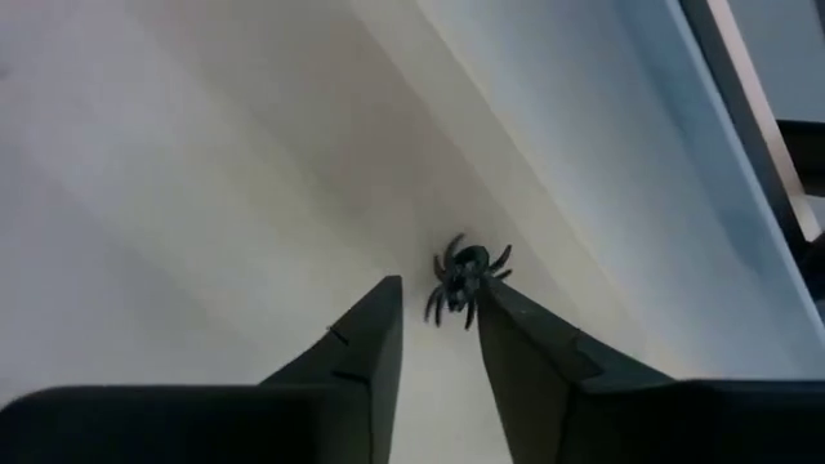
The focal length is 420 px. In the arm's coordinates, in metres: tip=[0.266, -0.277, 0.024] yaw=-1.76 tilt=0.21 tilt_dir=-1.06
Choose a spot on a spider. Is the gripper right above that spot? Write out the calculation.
Spider: pixel (468, 266)
Where the gripper would land: (430, 269)
Error right in the picture ≈ 0.013 m
Error up in the picture ≈ 0.000 m
Picture right, in the arm's axes = (cos(yaw), sin(yaw)) = (cos(-1.76), sin(-1.76)) = (-0.188, -0.982)
Picture up, in the arm's axes = (-sin(yaw), cos(yaw)) = (0.982, -0.188)
Move = error right × picture right + error up × picture up = 0.013 × (-0.188, -0.982) + 0.000 × (0.982, -0.188) = (-0.002, -0.013) m
Target = tip + move = (0.266, -0.277) + (-0.002, -0.013) = (0.264, -0.290) m
Distance to move = √((-0.002)² + (-0.013)²) = 0.013 m
Lined up (within 0.02 m)? 0.013 < 0.02, so yes
